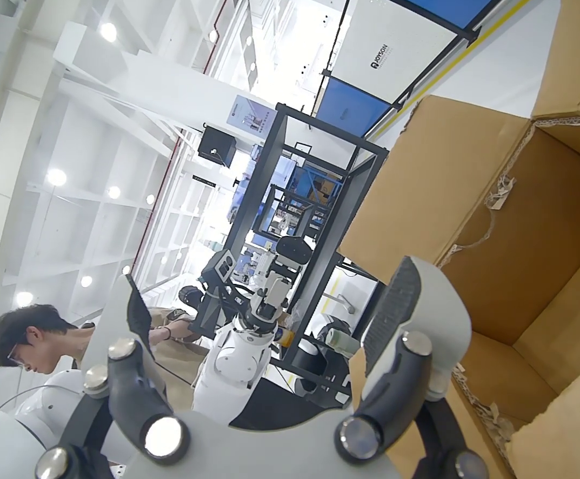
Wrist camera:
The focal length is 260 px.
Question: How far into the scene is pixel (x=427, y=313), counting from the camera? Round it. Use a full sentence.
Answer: The camera is separated from pixel (x=427, y=313) by 8cm.

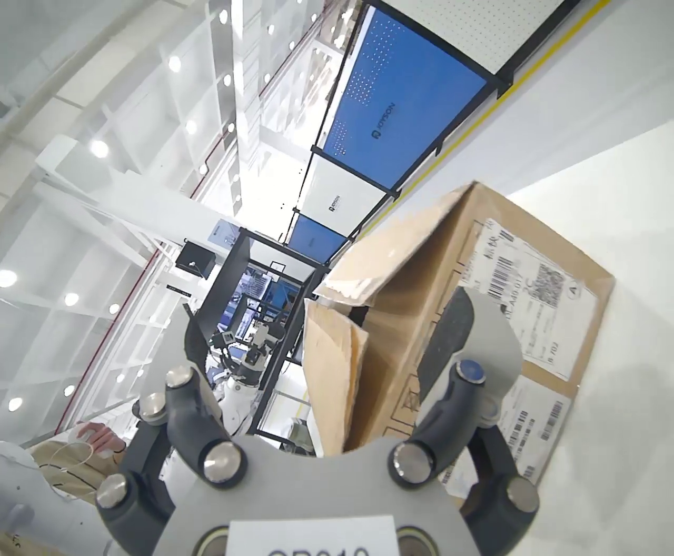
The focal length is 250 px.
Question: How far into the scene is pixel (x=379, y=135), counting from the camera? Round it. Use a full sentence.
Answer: The camera is separated from pixel (x=379, y=135) by 245cm.

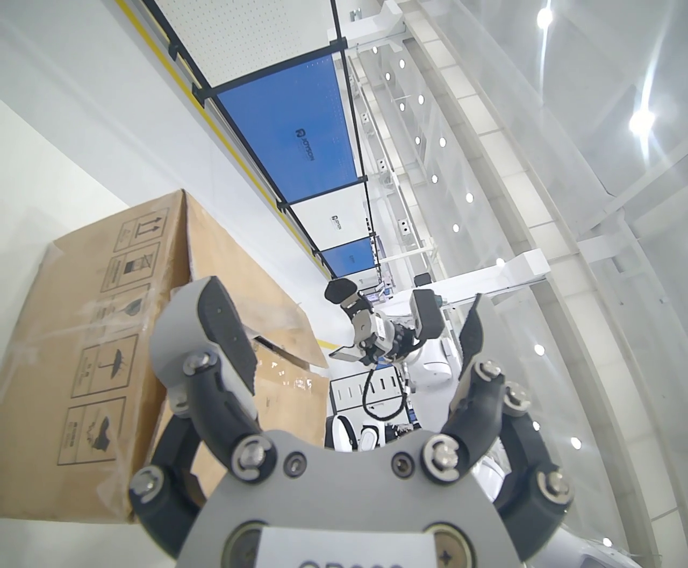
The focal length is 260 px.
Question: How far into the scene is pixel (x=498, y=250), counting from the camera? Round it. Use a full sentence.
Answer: The camera is separated from pixel (x=498, y=250) by 644cm.

